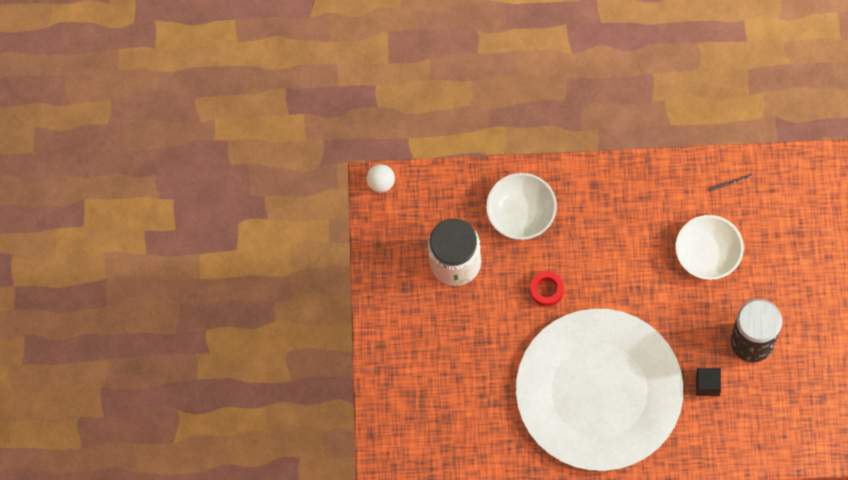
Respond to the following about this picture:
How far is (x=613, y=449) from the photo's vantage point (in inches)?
139.01

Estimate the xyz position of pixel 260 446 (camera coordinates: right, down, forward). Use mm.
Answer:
(-307, 388, 4469)

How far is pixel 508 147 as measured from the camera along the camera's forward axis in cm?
463.1

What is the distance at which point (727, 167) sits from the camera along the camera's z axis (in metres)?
3.67

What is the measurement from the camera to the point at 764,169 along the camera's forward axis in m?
3.67

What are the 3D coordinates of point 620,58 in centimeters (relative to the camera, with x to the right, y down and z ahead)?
(38.7, -35.7, 467.8)

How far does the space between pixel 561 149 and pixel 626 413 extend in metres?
1.16

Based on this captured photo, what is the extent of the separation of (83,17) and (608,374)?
5.429 feet

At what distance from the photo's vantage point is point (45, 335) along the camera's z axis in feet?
14.94

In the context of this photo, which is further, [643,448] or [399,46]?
[399,46]

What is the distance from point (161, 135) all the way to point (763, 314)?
160.2 cm

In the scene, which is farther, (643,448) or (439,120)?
(439,120)

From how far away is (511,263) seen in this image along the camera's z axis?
363.8 cm

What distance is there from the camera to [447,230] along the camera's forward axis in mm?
3543

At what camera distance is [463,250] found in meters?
3.53

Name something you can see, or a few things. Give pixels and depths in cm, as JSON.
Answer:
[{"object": "jar", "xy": [454, 252], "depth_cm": 353.2}]

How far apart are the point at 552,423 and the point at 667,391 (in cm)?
17.9

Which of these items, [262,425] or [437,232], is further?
[262,425]
